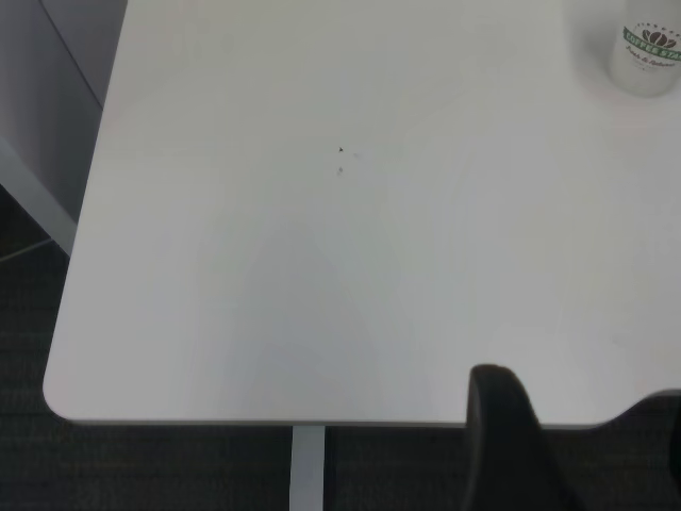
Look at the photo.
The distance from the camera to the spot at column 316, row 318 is 0.497 metres.
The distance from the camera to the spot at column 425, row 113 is 0.579 metres.
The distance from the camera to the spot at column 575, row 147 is 0.556 metres.
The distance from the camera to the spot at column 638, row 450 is 1.213 metres.
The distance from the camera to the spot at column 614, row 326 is 0.486 metres.
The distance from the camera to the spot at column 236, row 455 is 1.234 metres.
